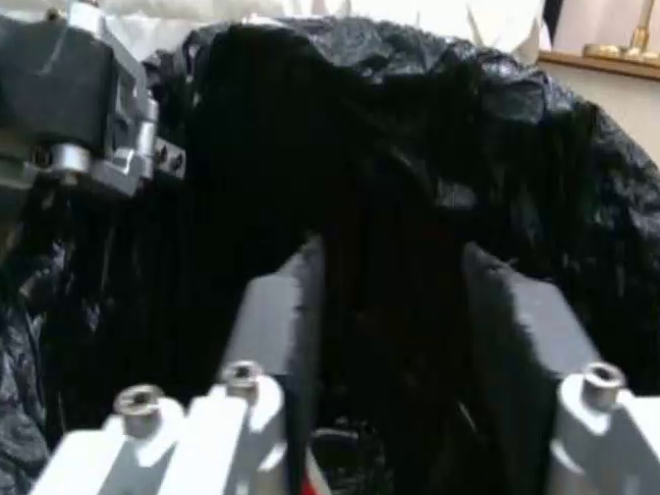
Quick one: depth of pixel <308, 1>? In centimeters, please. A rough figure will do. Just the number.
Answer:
66
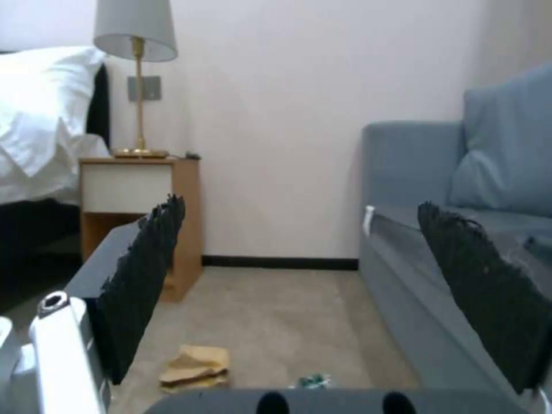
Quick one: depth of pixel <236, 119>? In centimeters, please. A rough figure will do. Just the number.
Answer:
145
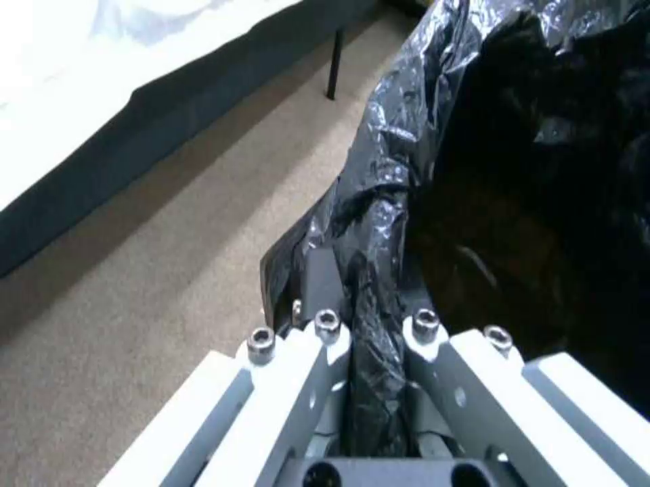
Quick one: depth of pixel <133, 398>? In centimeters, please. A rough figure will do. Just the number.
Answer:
46
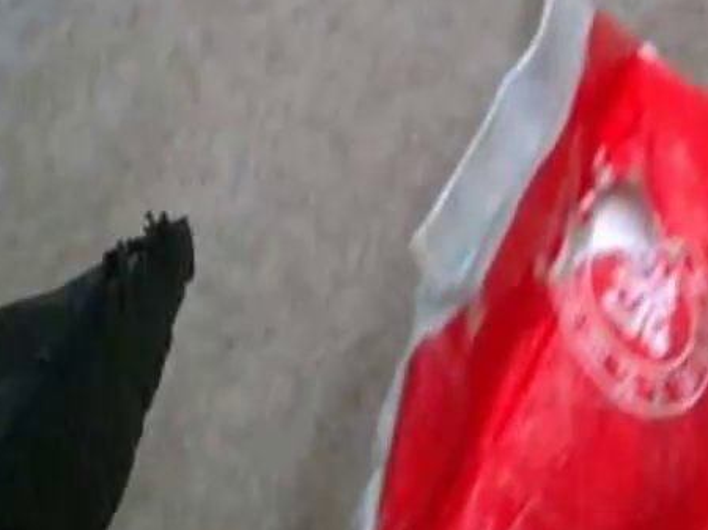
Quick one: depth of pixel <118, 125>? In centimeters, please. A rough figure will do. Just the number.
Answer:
24
